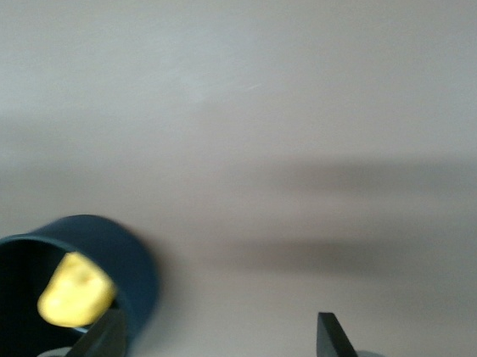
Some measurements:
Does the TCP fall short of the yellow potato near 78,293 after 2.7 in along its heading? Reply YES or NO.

YES

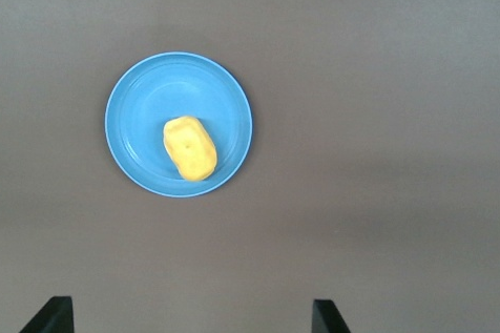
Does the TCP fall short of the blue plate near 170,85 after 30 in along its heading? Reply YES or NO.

NO

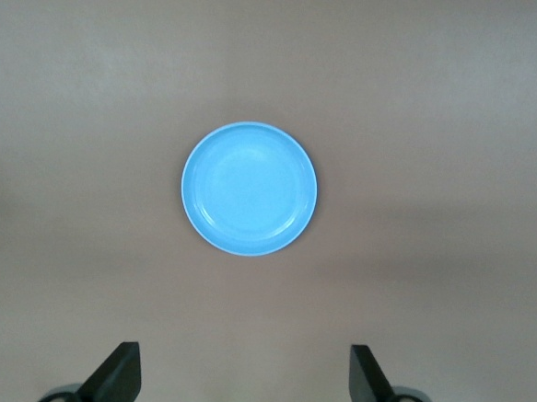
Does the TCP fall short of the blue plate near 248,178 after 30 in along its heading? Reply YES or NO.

NO

